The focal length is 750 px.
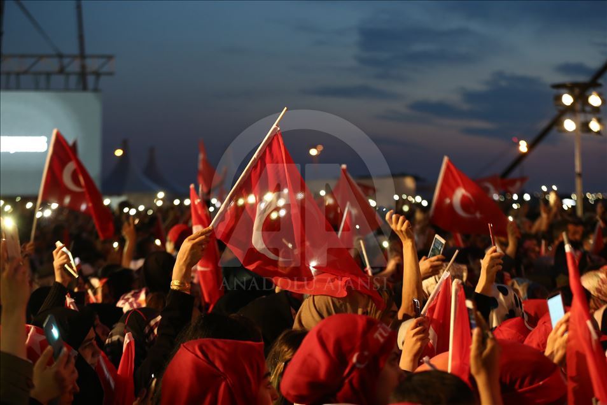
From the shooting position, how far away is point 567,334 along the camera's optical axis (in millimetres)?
3203

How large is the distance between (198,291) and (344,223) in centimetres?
192

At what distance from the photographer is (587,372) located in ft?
10.3

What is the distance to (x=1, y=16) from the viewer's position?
26.1 metres

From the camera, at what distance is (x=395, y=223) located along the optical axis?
16.4ft

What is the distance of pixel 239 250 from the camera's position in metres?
5.69

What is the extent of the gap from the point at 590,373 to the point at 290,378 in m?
1.19

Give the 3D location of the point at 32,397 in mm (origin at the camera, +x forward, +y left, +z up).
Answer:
(2844, 1028, -738)

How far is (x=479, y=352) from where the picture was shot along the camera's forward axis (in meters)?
2.55

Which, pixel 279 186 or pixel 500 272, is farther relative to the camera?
pixel 500 272

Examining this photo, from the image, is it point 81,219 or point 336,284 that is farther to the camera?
point 81,219

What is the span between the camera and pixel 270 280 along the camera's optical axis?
7977 millimetres

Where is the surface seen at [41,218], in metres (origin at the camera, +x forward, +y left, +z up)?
(20.94, 7.34, -0.45)

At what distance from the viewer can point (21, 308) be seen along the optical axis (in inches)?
107

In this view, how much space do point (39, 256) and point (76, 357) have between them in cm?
1083

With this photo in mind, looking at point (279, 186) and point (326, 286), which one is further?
point (279, 186)

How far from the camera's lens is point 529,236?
12117mm

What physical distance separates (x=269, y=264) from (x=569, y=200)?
27.3 meters

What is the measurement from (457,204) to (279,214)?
5278mm

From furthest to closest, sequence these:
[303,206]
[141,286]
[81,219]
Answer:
[81,219] > [141,286] > [303,206]

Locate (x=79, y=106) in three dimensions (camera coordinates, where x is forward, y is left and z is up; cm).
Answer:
(2602, 777, 333)

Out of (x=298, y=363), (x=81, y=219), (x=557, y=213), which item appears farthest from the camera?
(x=81, y=219)

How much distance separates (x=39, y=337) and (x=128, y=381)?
2.95 ft
